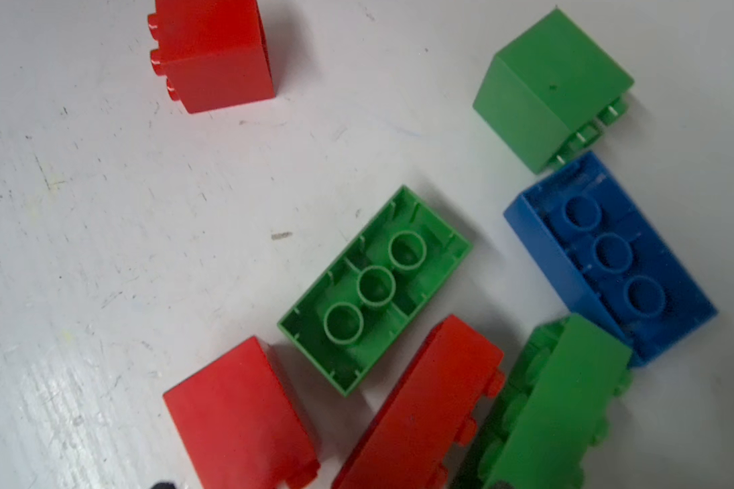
### I need the width of the green brick at pixel (364, 299).
(A) 1.5 centimeters (B) 0.7 centimeters (C) 3.2 centimeters
(C)

### How long would the green brick at pixel (364, 299) be if I held it up to a ruler?
(A) 66.1 centimeters (B) 13.9 centimeters (C) 6.4 centimeters (D) 30.3 centimeters
(C)

### Say the depth of the green brick at pixel (364, 299).
(A) 10.3 centimeters (B) 15.2 centimeters (C) 7.0 centimeters
(B)

